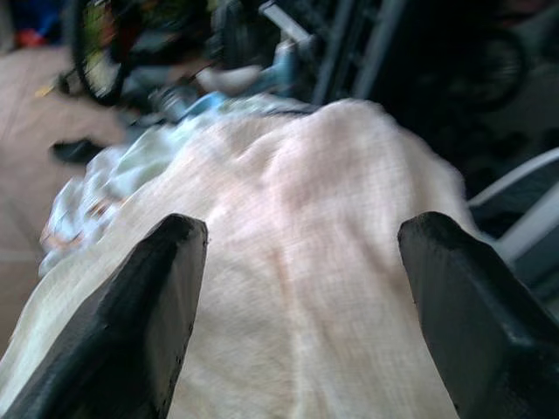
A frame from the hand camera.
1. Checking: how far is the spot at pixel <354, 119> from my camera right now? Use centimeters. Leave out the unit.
20.8
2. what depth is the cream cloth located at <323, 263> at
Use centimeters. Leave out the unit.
15.7
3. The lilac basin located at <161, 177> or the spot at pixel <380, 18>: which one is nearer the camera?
Not in the image.
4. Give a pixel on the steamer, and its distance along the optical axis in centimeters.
Not in view.
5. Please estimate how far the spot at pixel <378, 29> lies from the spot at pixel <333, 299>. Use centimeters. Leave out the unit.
95.4
